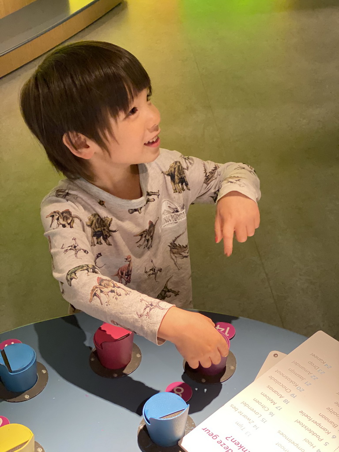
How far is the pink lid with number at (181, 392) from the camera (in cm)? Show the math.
Opposite edges: (167, 386), (191, 397)
Physical span ≈ 4.6 cm
Span in the image = √((191 − 167)² + (397 − 386)²) = 26 px
Focal length ≈ 470 px
Depth = focal length × physical span ÷ span in the image = 470 × 4.6 ÷ 26 = 83.2 cm
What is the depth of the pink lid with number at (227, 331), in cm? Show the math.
Opposite edges: (216, 322), (234, 336)
Physical span ≈ 4.4 cm
Span in the image = √((234 − 216)² + (336 − 322)²) = 23 px
Depth = focal length × physical span ÷ span in the image = 470 × 4.4 ÷ 23 = 89.9 cm
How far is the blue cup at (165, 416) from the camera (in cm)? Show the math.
Opposite edges: (165, 392), (165, 447)
Physical span ≈ 8.4 cm
Span in the image = 447 − 392 = 55 px
Depth = focal length × physical span ÷ span in the image = 470 × 8.4 ÷ 55 = 71.8 cm
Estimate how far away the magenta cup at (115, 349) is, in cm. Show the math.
Opposite edges: (112, 324), (112, 369)
Physical span ≈ 8.1 cm
Span in the image = 369 − 324 = 45 px
Depth = focal length × physical span ÷ span in the image = 470 × 8.1 ÷ 45 = 84.6 cm
